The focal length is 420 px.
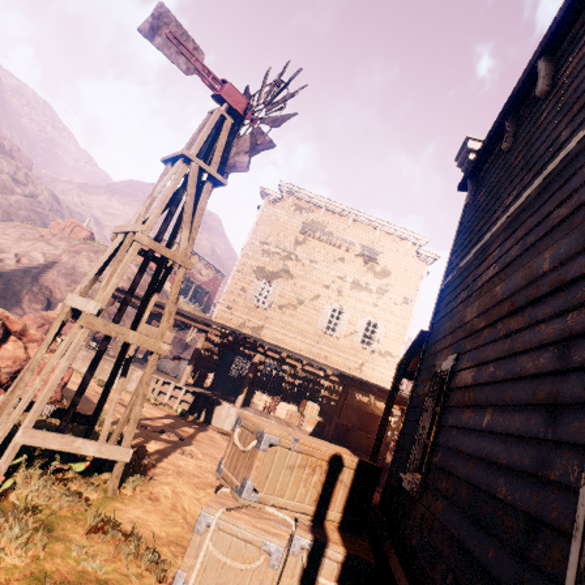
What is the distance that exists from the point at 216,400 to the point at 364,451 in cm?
714

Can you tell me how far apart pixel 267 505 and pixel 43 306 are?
97.3ft

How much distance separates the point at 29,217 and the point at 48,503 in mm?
71100

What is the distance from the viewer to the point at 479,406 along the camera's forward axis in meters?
3.82

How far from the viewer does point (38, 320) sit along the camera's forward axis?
22421 millimetres

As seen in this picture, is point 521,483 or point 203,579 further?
point 203,579

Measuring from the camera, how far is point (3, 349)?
8307mm

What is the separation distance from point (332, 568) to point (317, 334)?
17221 mm

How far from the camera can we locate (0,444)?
6.02 m

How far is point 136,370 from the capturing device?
17389 mm

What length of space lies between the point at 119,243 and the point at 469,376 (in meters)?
5.80

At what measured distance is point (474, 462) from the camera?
3549mm

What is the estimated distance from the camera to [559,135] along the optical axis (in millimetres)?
3967

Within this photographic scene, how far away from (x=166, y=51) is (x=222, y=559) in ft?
25.0

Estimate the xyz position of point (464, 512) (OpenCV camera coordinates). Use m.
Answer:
(1.39, 1.76, 3.45)

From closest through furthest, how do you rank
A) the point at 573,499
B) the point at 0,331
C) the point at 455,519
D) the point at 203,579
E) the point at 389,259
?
1. the point at 573,499
2. the point at 455,519
3. the point at 203,579
4. the point at 0,331
5. the point at 389,259

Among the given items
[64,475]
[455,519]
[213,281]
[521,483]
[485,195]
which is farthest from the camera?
[213,281]

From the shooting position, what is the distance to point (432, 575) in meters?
3.67

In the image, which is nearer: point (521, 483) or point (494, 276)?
point (521, 483)

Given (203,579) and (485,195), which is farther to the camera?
(485,195)

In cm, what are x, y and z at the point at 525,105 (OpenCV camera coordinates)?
(330, -266, 566)

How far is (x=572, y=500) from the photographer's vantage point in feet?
6.93

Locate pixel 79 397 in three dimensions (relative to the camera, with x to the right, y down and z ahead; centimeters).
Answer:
(-333, 162, 674)
